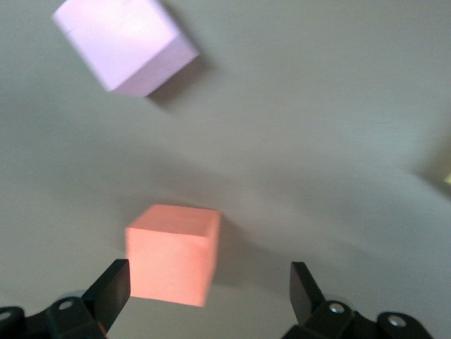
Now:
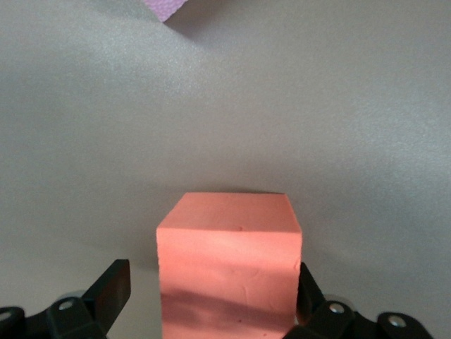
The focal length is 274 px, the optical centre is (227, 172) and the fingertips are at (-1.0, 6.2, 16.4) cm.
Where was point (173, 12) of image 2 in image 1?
[151, 91]
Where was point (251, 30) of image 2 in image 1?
[202, 106]
